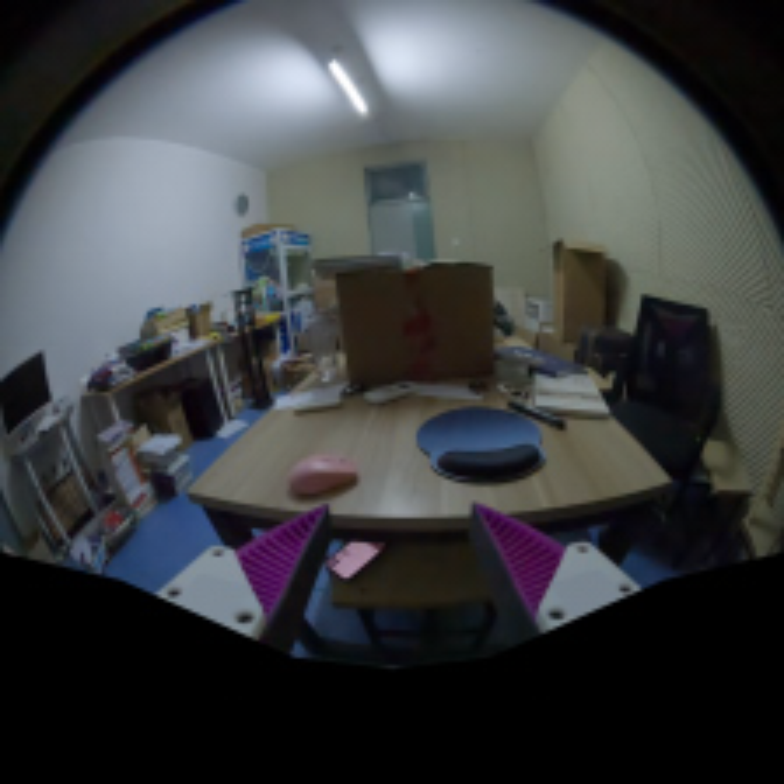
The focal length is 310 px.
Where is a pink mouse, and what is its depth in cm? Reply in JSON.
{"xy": [313, 474], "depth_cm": 42.4}
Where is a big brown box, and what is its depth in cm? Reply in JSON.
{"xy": [435, 323], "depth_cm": 79.1}
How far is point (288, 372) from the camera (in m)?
2.958
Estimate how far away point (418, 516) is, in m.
0.365
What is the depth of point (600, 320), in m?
1.949
